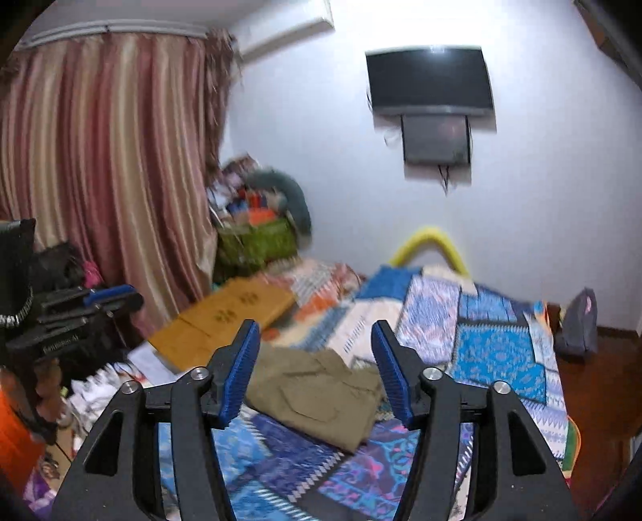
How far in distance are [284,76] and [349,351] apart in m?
1.97

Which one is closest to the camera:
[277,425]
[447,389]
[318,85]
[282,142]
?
[447,389]

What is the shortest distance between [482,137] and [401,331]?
1.23 m

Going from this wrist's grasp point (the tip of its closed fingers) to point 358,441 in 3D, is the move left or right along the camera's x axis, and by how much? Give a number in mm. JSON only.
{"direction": "right", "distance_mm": 69}

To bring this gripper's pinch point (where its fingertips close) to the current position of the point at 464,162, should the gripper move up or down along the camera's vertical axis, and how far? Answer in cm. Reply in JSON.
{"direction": "up", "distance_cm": 61.0}

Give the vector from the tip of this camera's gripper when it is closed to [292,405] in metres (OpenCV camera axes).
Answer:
(-0.038, 0.213, 0.266)

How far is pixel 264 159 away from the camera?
6.249 ft

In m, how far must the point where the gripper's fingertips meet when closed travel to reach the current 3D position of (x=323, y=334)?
0.59

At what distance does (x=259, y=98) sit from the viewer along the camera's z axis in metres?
1.71

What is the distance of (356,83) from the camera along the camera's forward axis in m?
1.29

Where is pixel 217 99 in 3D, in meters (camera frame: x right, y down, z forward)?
(-0.852, -1.478, 1.719)

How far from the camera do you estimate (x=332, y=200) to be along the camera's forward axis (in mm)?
1722

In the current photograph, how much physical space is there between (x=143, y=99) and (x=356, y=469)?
86.51 inches

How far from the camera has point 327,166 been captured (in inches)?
64.79

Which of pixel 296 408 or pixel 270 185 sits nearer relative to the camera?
pixel 296 408

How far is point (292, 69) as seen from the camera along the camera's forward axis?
1471 millimetres

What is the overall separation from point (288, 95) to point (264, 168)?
0.63 m

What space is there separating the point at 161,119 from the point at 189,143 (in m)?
0.32

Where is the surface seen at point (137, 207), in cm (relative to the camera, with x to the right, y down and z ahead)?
(-117.1, -39.3, 131.7)

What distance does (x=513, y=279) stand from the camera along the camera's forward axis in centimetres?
119.8

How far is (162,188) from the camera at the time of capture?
1.46 meters

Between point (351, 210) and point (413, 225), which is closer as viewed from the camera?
point (413, 225)

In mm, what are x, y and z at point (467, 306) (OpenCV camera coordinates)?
(474, 124, 650)

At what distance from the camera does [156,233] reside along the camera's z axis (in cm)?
148.0

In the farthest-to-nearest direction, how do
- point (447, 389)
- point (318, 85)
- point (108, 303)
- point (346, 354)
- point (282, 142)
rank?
point (282, 142)
point (318, 85)
point (346, 354)
point (108, 303)
point (447, 389)

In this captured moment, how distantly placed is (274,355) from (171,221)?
1478 millimetres

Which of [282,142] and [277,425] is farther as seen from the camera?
[282,142]
